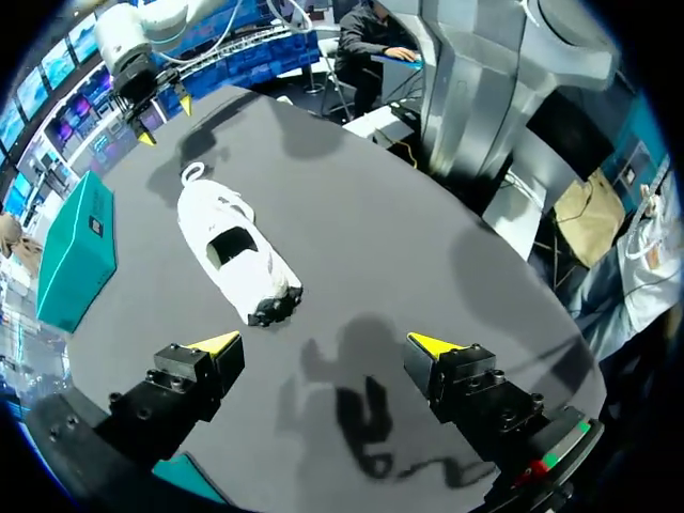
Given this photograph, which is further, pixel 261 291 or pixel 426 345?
pixel 261 291

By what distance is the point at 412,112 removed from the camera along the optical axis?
2.676ft

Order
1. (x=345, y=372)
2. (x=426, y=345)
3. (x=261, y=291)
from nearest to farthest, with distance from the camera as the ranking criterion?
(x=426, y=345) → (x=261, y=291) → (x=345, y=372)

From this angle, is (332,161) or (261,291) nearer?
(261,291)

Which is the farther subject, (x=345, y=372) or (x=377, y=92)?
(x=377, y=92)

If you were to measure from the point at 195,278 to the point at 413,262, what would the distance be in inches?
13.21

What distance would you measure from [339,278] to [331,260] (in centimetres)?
2.9

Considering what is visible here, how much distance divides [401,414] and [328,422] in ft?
0.290

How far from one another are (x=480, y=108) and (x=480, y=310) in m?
0.509

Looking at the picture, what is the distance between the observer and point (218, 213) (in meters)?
0.247

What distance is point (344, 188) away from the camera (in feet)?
1.220

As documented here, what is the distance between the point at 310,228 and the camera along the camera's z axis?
340 millimetres

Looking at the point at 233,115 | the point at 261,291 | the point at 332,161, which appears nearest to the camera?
the point at 261,291

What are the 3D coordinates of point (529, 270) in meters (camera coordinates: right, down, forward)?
(0.337, 0.026, 0.283)

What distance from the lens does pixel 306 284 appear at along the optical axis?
11.83 inches

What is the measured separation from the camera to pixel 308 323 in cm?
27.7

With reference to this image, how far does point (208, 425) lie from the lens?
210 mm

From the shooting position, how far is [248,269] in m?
0.201

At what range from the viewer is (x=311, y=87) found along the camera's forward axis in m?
2.070

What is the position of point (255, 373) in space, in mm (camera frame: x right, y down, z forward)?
(-101, 150, 249)

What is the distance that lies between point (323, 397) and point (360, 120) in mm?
951

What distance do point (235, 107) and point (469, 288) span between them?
2.578ft

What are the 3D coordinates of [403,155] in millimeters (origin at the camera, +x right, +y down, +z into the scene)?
(260, -382, 773)
